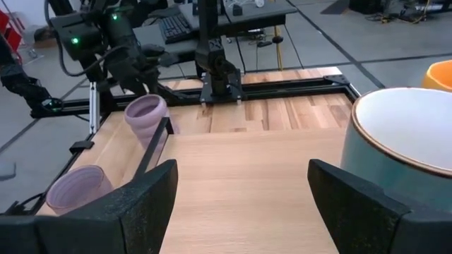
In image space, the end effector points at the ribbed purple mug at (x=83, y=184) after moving down.
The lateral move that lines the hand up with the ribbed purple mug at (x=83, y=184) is 26cm to the left.
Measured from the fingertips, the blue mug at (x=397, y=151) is 10cm away.
